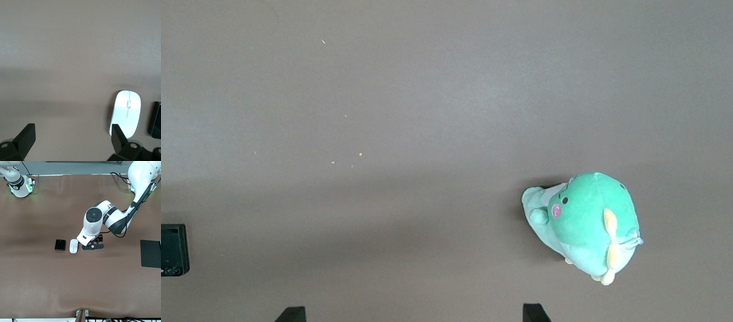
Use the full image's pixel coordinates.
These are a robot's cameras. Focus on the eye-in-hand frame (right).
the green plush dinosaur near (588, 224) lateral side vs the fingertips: right
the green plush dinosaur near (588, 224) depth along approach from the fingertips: 9.1 in
